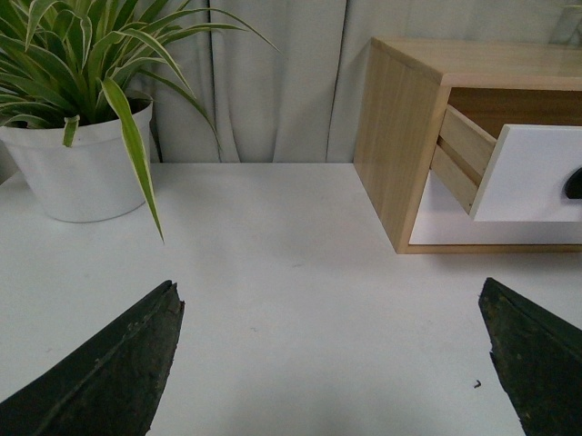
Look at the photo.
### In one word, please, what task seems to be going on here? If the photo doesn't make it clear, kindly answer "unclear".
Unclear

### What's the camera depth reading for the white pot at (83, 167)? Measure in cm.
41 cm

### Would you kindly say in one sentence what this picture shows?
The picture shows an open, empty gripper above a white table with a potted plant and a small wooden cabinet whose upper drawer is open.

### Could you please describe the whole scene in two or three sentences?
A white tabletop holds a leafy green plant in a white pot on the left and a small wooden cabinet with white drawer fronts on the right, with its upper drawer pulled open. A pale curtain hangs behind them. Two dark gripper fingers reach in from the lower left and right edges, with nothing held between them.

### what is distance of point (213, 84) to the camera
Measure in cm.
54 cm

